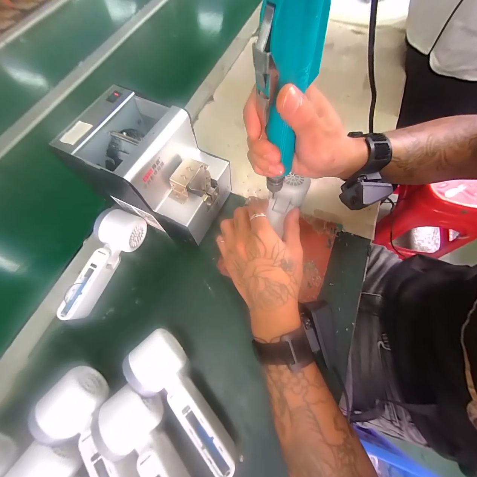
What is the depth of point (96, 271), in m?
0.289
